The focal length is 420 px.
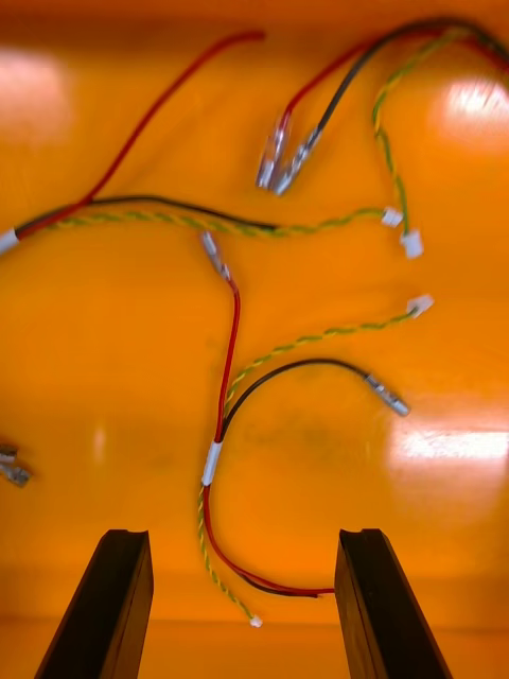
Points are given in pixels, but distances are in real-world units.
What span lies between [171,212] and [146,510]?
0.13 meters

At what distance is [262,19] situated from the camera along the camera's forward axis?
0.11 m

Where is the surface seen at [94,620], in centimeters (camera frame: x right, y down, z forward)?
(-2.8, 5.3, 7.7)

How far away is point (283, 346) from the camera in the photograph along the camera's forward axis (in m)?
0.16

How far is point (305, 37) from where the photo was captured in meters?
0.12

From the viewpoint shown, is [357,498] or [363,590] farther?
[357,498]

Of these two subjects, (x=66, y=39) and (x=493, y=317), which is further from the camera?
(x=493, y=317)

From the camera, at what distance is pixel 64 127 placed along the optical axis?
125mm

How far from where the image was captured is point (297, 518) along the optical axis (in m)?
0.19

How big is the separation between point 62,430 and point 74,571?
8.7 centimetres

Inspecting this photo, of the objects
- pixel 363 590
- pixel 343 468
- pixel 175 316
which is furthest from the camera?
pixel 343 468

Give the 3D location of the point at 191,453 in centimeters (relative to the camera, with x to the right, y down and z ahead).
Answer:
(-2.3, 4.8, 17.6)

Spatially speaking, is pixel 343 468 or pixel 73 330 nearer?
pixel 73 330

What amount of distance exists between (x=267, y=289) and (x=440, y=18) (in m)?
0.09

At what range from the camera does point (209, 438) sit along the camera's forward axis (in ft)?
0.57

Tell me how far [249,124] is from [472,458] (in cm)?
16.0

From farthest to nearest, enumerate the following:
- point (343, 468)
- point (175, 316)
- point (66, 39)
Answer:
point (343, 468) → point (175, 316) → point (66, 39)

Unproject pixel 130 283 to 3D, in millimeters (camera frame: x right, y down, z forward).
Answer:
(-40, -19, 145)

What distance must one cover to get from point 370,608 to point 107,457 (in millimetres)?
128

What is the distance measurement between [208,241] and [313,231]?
0.04 meters

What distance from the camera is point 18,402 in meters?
0.17

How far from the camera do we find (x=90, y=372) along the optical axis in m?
0.16

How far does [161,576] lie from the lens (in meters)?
0.21
